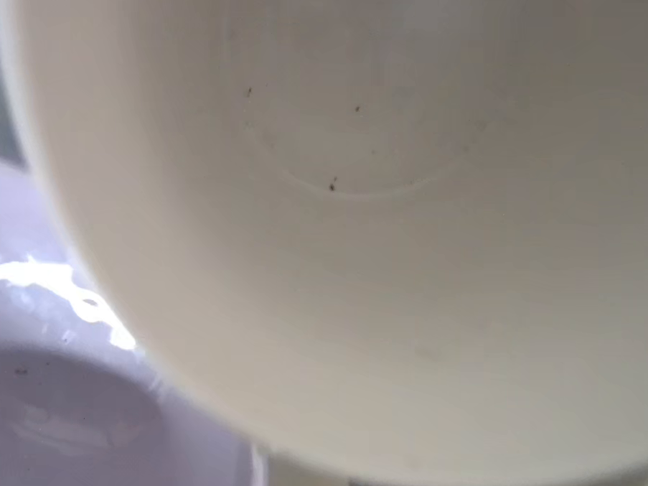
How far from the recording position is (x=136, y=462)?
0.125 meters

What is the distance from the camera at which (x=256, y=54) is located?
123 mm

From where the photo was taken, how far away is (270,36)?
0.401ft

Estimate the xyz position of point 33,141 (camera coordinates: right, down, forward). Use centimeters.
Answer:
(-2.7, -0.9, 4.1)

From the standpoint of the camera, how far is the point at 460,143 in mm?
135

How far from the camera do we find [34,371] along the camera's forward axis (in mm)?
126

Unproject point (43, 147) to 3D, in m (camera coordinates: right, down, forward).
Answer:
(-0.026, -0.008, 0.042)

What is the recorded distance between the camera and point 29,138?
0.135ft

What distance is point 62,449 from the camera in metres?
0.125

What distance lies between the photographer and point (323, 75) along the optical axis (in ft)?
0.414

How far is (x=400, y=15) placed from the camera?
12.3 cm
